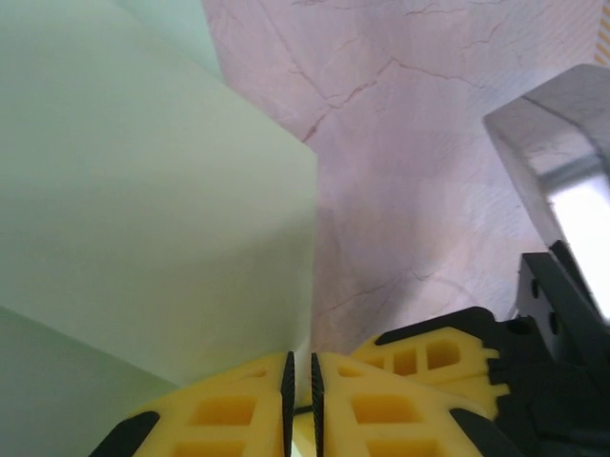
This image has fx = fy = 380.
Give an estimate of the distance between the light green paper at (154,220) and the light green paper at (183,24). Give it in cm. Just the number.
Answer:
3.8
